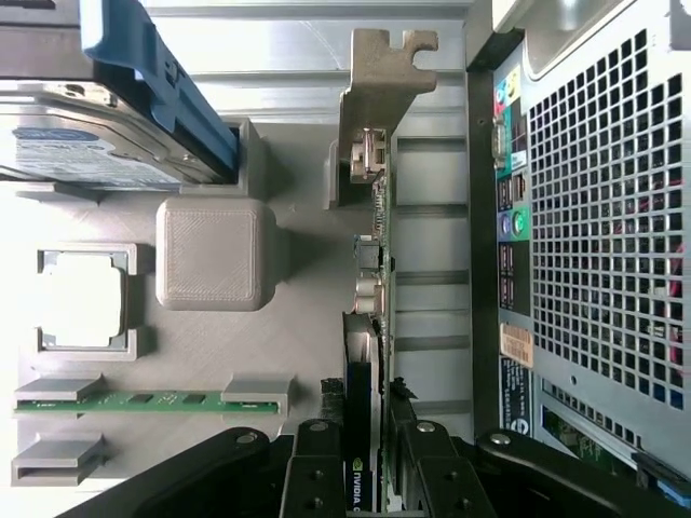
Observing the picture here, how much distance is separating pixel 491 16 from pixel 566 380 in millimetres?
173

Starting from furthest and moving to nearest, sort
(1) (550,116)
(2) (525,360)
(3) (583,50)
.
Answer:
(2) (525,360), (1) (550,116), (3) (583,50)

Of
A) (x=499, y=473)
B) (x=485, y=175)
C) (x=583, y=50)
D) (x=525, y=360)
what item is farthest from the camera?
(x=485, y=175)

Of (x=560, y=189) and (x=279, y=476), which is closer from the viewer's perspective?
(x=279, y=476)

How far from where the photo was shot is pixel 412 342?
0.26 m

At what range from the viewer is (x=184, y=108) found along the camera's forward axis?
13.6 centimetres

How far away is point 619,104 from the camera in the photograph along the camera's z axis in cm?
13.9

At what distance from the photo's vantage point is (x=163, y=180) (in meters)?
0.21

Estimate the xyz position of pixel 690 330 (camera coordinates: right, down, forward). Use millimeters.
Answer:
(94, 18, 114)

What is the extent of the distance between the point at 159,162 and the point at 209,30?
0.13 meters

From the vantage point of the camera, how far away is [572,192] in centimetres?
16.7

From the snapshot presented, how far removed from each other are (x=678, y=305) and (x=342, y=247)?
164mm

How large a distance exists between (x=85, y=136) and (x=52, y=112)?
21 mm

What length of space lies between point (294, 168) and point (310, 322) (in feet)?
0.30

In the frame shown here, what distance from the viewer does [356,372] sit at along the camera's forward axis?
13.5 centimetres

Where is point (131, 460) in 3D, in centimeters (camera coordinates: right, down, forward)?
(-12.5, 11.6, 24.7)

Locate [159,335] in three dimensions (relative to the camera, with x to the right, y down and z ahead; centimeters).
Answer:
(-10.7, 4.1, 24.5)

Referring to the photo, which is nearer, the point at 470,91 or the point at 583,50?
the point at 583,50

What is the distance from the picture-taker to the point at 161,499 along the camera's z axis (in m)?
0.08

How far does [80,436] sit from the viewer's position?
0.24 m

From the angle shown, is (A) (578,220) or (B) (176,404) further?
(B) (176,404)

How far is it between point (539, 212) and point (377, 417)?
0.12 metres

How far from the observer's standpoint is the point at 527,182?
204 mm
